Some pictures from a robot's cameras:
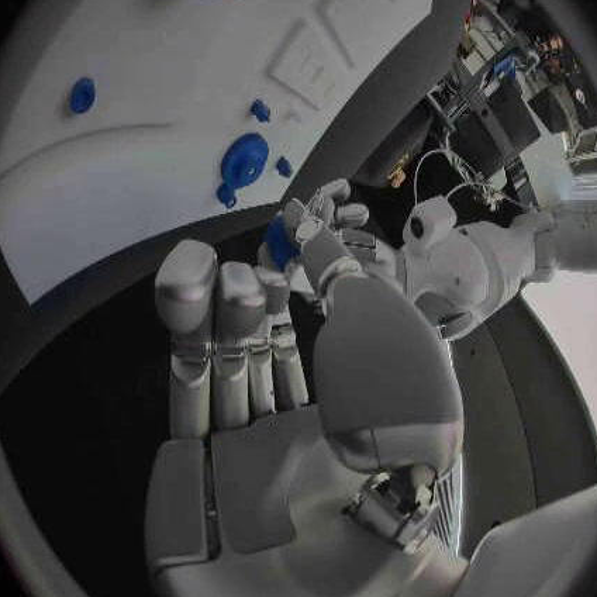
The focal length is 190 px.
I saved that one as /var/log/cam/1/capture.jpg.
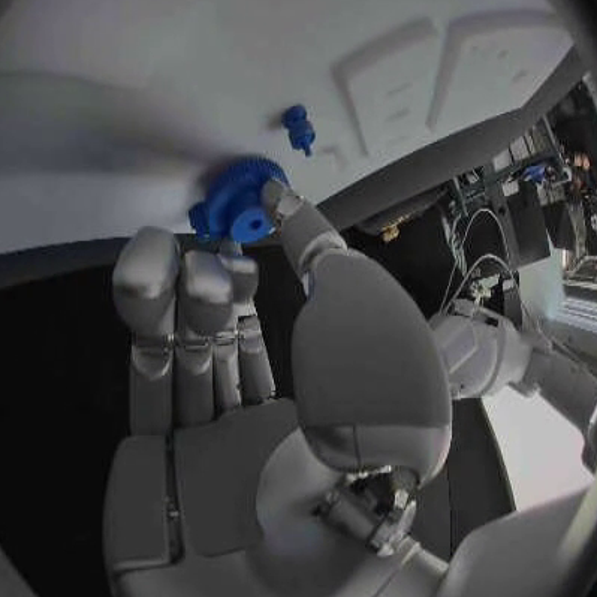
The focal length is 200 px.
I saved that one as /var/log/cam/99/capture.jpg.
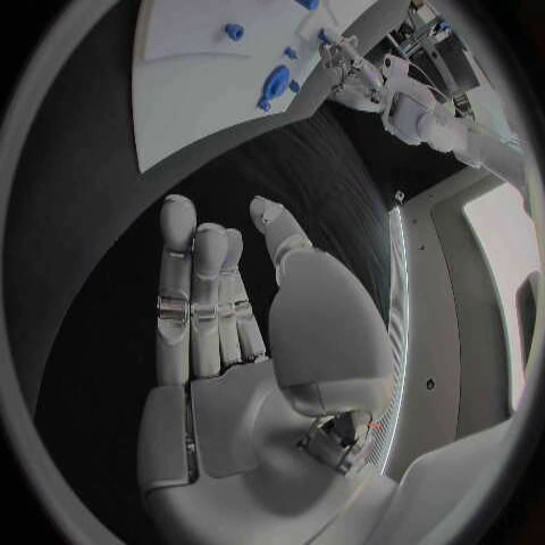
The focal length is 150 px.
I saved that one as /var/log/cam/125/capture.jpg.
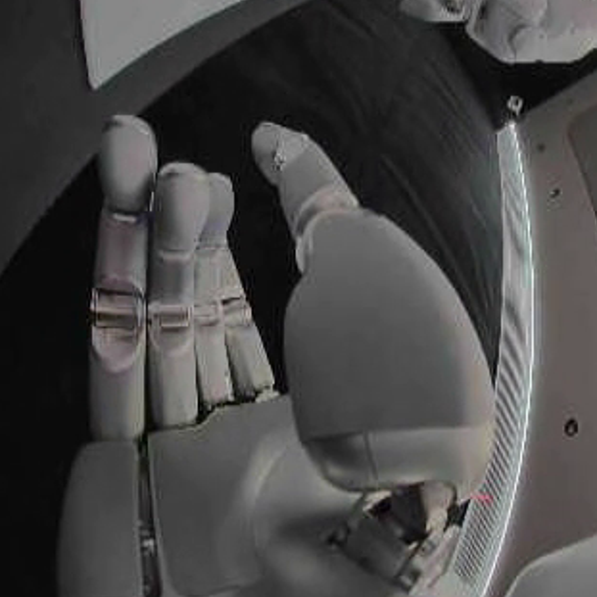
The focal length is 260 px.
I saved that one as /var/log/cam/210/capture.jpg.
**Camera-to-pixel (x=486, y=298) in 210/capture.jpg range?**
Roughly 50 in.

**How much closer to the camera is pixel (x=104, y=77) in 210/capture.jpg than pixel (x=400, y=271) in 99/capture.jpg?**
93 in.

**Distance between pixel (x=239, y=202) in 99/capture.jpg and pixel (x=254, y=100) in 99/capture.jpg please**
Roughly 2 in.

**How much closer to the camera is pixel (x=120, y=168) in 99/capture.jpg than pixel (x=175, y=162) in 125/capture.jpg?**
5 in.

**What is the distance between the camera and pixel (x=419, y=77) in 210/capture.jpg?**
Roughly 52 in.

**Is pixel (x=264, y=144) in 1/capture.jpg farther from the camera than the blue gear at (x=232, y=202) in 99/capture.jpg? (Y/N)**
Y.

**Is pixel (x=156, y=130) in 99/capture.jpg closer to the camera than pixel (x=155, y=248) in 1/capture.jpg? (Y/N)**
Y.

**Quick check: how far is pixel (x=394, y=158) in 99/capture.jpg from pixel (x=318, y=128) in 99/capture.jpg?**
Roughly 5 in.

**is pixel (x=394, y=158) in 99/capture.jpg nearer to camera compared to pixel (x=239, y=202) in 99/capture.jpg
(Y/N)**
N.

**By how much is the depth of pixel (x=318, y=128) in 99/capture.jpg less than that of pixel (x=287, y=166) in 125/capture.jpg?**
35 in.

